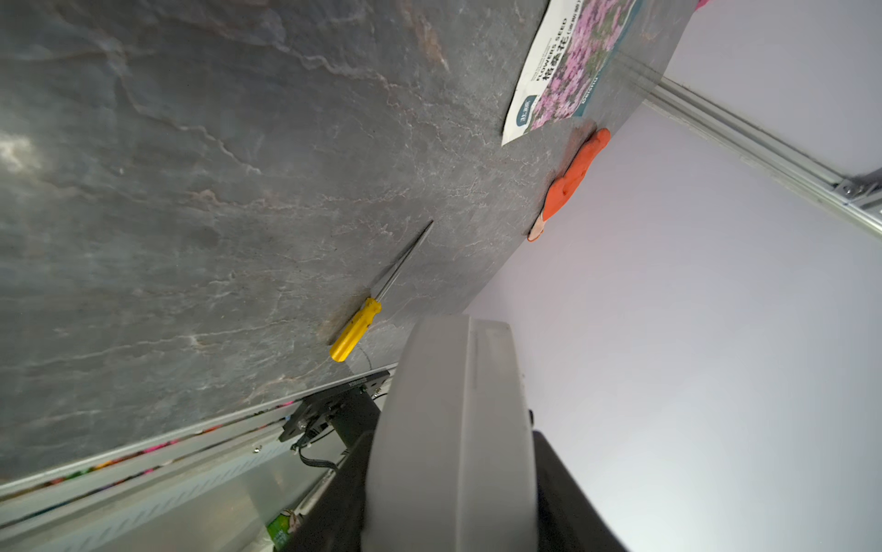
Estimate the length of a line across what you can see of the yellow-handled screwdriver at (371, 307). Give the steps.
Real span ≈ 16.0 cm
Edges: (334, 360), (432, 221)
Span in pixels = sqrt((432 - 334)^2 + (360 - 221)^2) = 170 px
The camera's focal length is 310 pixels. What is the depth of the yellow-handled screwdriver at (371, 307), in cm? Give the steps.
Depth = focal length * real span / span in pixels = 310 * 16.0 / 170 = 29.2 cm
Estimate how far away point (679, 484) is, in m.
0.57
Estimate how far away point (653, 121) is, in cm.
65.9
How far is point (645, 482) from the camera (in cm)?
58.9
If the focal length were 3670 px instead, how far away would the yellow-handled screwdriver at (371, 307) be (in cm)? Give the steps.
Depth = focal length * real span / span in pixels = 3670 * 16.0 / 170 = 345.4 cm
